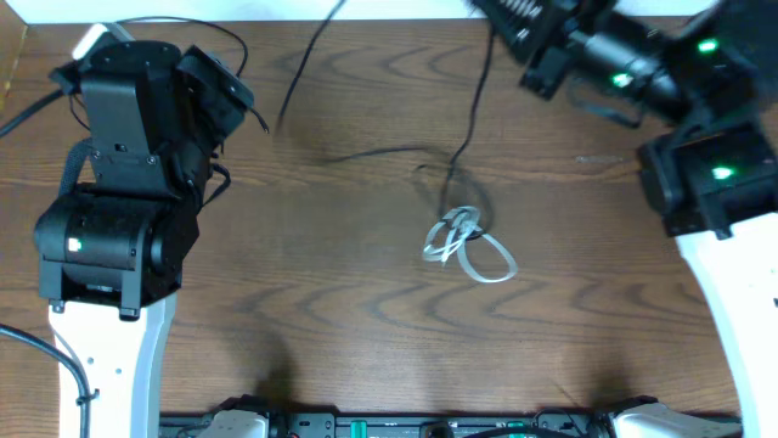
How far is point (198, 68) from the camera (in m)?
0.486
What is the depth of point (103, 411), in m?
0.352
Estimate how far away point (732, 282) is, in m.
0.389
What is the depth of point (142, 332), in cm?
35.0
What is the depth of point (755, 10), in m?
0.332
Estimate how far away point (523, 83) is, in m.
0.428
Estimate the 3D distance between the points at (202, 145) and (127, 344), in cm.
17.0
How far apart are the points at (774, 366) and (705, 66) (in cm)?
20.9
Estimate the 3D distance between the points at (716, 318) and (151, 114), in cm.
43.3
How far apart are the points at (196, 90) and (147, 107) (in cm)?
12.2
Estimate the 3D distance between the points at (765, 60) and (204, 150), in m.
0.391
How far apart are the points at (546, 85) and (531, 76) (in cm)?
1.4
